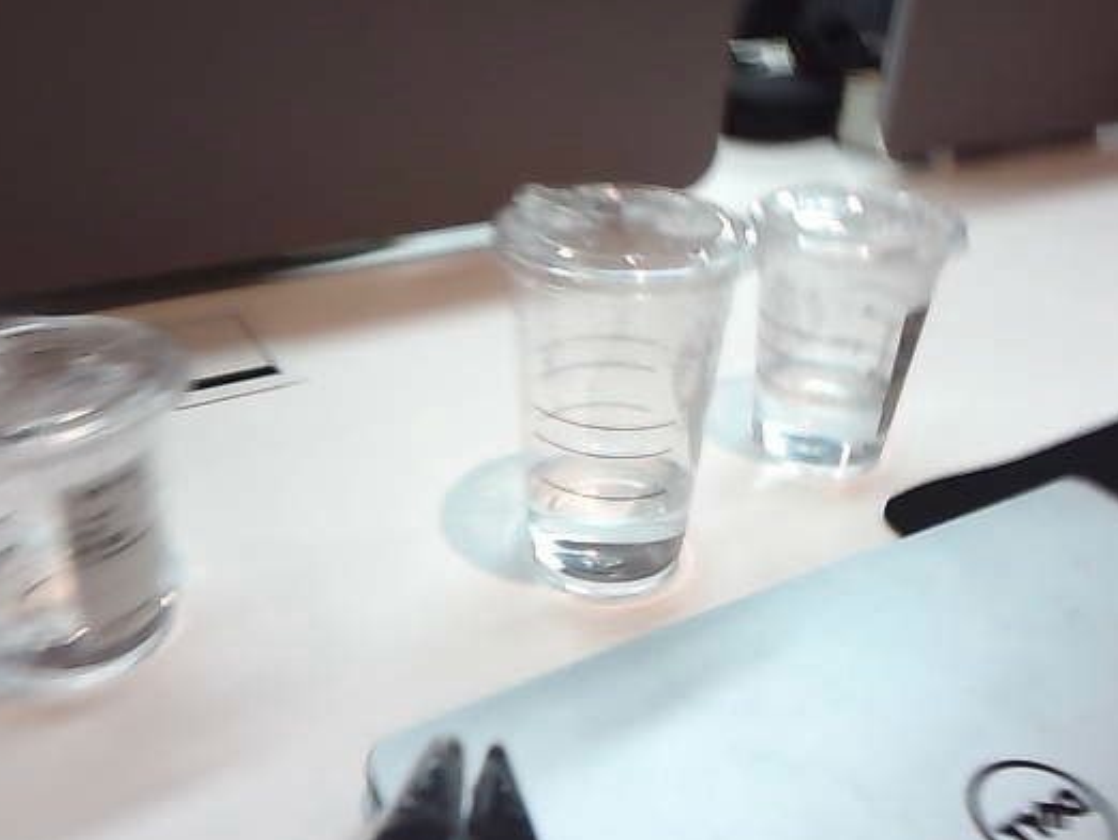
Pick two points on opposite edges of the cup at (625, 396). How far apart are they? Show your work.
Real span ≈ 16.6 cm
Opposite edges: (618, 186), (632, 595)
Apparent span = √((632 − 618)² + (595 − 186)²) = 409 px
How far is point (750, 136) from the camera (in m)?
1.11
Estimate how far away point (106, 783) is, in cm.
31.4
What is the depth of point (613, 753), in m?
0.30
